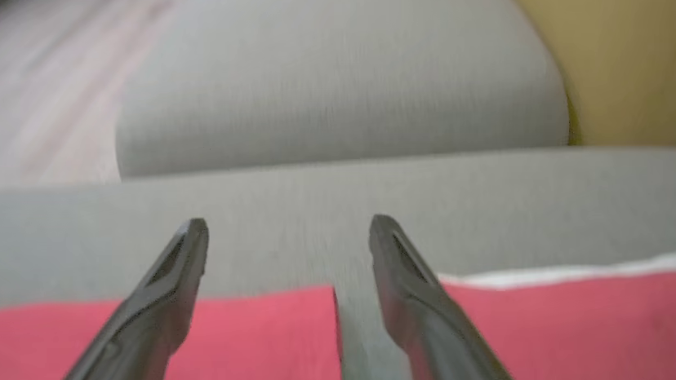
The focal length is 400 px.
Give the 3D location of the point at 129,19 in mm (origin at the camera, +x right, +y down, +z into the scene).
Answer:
(-897, -739, 1637)

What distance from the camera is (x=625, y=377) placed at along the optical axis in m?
0.166

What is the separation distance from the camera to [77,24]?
1.699 meters

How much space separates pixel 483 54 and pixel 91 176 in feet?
2.952

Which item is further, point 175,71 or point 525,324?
point 175,71

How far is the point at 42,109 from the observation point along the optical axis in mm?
1197

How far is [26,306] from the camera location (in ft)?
0.719

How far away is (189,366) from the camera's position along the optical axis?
0.183 meters

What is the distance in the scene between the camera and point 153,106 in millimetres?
478

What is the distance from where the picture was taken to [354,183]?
327 millimetres

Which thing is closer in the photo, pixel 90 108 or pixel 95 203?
pixel 95 203

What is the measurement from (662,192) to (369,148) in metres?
0.248

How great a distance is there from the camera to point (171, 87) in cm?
48.9

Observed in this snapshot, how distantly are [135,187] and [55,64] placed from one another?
149.6 centimetres

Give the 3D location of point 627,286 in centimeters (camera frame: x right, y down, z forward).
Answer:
(13.3, 4.5, 20.2)

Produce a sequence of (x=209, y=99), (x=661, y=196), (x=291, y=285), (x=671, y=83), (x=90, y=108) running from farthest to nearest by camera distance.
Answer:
(x=90, y=108) > (x=209, y=99) > (x=671, y=83) > (x=661, y=196) > (x=291, y=285)

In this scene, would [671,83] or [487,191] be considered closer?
[487,191]

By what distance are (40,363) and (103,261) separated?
0.277 ft

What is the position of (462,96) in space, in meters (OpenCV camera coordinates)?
(0.129, -0.098, 0.446)

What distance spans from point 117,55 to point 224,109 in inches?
48.51

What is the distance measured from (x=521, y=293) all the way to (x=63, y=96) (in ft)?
4.868

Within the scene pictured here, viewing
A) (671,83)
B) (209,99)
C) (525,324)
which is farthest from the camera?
(209,99)

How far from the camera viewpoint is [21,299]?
246 millimetres
